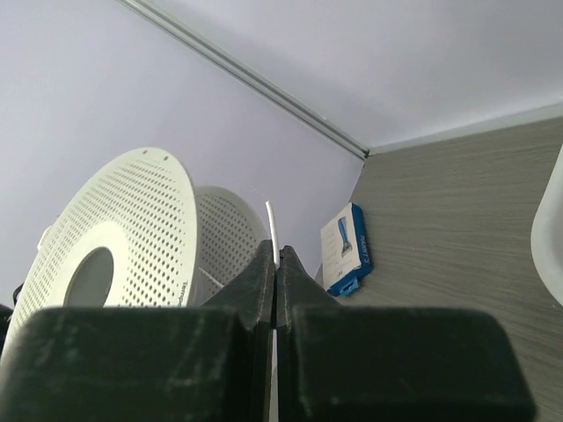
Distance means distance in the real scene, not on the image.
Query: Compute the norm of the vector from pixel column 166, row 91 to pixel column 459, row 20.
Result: 59.4 cm
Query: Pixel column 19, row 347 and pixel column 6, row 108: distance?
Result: 84.8 cm
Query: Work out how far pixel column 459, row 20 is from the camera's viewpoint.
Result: 45.2 cm
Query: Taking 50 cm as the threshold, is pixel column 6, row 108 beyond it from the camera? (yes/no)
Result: yes
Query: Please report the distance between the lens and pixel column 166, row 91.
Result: 77.6 cm
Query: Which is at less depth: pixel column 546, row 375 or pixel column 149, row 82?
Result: pixel column 546, row 375
